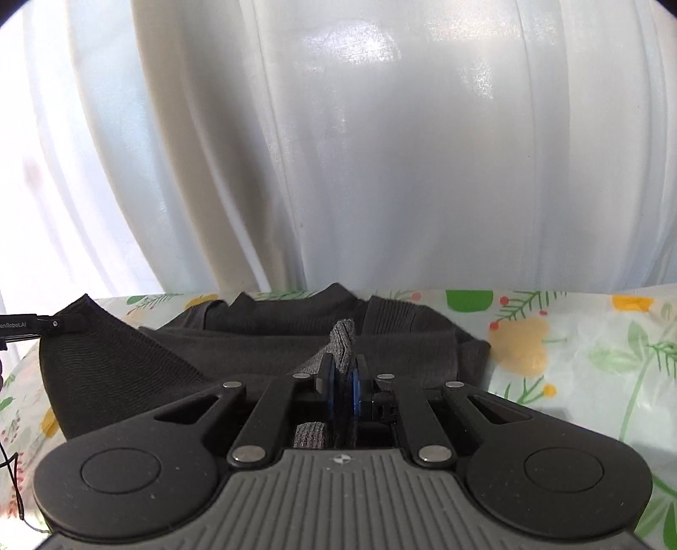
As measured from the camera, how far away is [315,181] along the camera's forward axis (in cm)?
38.9

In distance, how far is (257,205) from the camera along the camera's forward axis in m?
0.425

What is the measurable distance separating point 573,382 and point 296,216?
0.387m

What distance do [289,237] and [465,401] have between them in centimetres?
40.1

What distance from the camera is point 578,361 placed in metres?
0.230

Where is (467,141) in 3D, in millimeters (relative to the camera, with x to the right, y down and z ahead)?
(142, -167, 313)

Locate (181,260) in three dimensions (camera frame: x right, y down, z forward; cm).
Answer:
(-28.6, -4.8, 50.7)

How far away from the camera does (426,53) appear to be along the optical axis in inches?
10.33

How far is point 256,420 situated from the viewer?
2.67 inches

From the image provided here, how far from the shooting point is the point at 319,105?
325 millimetres

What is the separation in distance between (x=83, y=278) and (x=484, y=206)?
2.809 ft

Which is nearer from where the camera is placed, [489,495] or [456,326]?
[489,495]

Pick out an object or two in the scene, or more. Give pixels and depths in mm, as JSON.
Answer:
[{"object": "flowered tablecloth", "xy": [571, 360], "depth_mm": 236}]

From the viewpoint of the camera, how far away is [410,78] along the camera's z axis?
0.939ft

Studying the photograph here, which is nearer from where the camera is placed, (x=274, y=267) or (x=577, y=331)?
(x=577, y=331)

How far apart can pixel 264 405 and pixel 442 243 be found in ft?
1.206

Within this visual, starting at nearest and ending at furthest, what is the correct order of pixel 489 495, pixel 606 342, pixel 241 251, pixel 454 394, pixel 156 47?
pixel 489 495, pixel 454 394, pixel 606 342, pixel 156 47, pixel 241 251

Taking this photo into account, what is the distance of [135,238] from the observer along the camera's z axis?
509 millimetres
